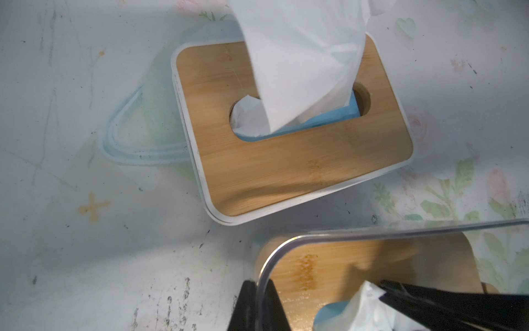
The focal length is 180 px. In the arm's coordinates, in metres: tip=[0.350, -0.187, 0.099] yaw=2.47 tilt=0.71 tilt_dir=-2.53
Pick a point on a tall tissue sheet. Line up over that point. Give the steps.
Tall tissue sheet: at (304, 37)
Where the gripper would land: (238, 252)
Offset right in the picture ≈ 0.003 m
Offset up in the picture ≈ 0.086 m
Picture right, in the arm's axes = (cos(yaw), sin(yaw)) = (cos(2.47), sin(2.47)) = (-0.783, 0.622)
Picture up, in the arm's axes = (-sin(yaw), cos(yaw)) = (-0.622, -0.783)
Move = offset right × picture right + offset up × picture up = 0.003 × (-0.783, 0.622) + 0.086 × (-0.622, -0.783) = (-0.056, -0.065) m
Target = tip + move = (0.350, -0.187) + (-0.056, -0.065) = (0.294, -0.252) m
Distance to move = √((-0.056)² + (-0.065)²) = 0.086 m
Lined up to begin with (within 0.02 m)? 0.086 ≥ 0.02, so no
